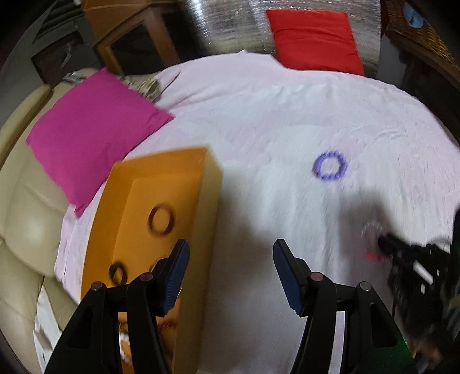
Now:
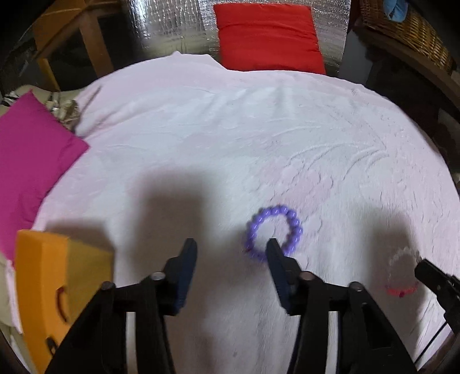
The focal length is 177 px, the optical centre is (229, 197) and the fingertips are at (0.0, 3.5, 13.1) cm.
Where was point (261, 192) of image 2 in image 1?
[322, 144]
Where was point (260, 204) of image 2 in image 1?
[322, 151]
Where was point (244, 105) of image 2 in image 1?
[305, 96]
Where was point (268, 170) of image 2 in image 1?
[325, 133]
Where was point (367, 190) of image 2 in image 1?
[388, 152]
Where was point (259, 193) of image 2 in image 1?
[321, 144]
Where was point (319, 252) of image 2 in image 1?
[358, 180]
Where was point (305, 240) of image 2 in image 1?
[349, 171]
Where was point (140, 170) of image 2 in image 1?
[236, 129]
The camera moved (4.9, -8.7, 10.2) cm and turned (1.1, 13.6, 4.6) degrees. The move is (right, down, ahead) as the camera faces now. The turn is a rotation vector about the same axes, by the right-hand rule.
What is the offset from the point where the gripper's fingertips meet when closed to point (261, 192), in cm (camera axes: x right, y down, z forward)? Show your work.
Match in image 1: (322, 144)
Lens distortion: too large to triangulate
Depth by eye ≈ 18.6 cm
Right of the camera = (x - centre x) * depth / focal length = (261 - 229) * 18.6 / 177 = 3.4 cm
Down from the camera = (y - centre y) * depth / focal length = (192 - 197) * 18.6 / 177 = -0.5 cm
From the fingertips = (right, down, depth) - fingertips = (3.4, -0.5, 18.6) - (0.0, 3.5, 13.1) = (3.4, -4.0, 5.5) cm
Between the fingers? no
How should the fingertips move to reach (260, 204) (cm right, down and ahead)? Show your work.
Match in image 1: (322, 151)
Lens distortion: too large to triangulate
Depth by eye ≈ 17.8 cm
Right of the camera = (x - centre x) * depth / focal length = (260 - 229) * 17.8 / 177 = 3.1 cm
Down from the camera = (y - centre y) * depth / focal length = (204 - 197) * 17.8 / 177 = 0.7 cm
From the fingertips = (right, down, depth) - fingertips = (3.1, 0.7, 17.8) - (0.0, 3.5, 13.1) = (3.1, -2.8, 4.7) cm
Between the fingers? no
